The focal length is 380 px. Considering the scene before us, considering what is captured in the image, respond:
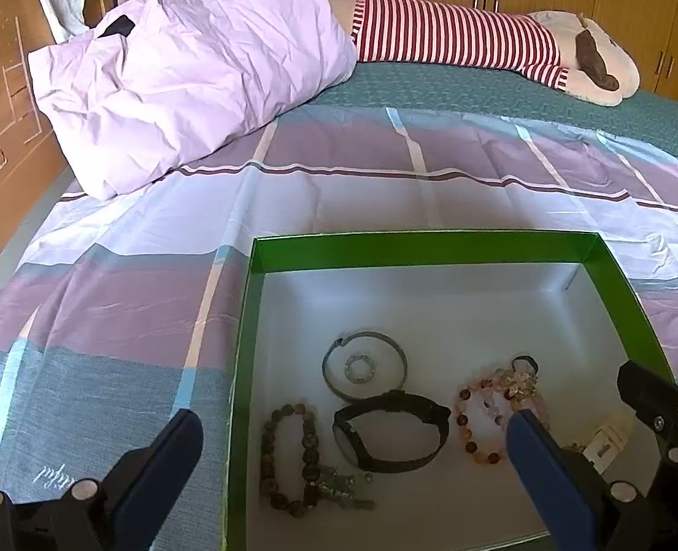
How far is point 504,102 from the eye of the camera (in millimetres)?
607

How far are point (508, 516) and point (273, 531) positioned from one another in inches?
5.71

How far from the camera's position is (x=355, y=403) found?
22.5 cm

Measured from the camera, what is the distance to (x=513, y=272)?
27.9cm

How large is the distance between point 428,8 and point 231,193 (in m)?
0.695

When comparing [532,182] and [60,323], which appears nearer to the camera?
[60,323]

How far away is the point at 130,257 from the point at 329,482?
294 mm

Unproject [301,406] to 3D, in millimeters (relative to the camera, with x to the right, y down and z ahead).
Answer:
(-25, 86, 238)

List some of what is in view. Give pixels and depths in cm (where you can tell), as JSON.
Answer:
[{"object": "metal bangle", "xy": [329, 384]}, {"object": "brown bead bracelet", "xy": [269, 456]}, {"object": "pink pillow", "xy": [181, 69], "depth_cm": 41.5}, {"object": "red striped shirt", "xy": [476, 35], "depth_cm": 70.8}, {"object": "shallow green box", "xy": [415, 247], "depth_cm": 26.1}, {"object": "black watch", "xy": [415, 404], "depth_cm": 22.6}]

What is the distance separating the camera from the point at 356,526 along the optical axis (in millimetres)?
186

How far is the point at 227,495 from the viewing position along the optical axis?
143 mm

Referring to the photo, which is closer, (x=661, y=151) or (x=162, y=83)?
(x=162, y=83)

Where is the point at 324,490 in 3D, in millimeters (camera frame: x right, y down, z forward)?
(-10, 129, 201)

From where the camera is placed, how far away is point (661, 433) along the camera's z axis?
81 millimetres

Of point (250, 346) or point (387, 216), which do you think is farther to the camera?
point (387, 216)

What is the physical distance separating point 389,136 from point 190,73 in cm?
28.5

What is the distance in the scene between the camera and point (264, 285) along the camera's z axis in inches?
10.50

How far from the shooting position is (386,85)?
0.644 m
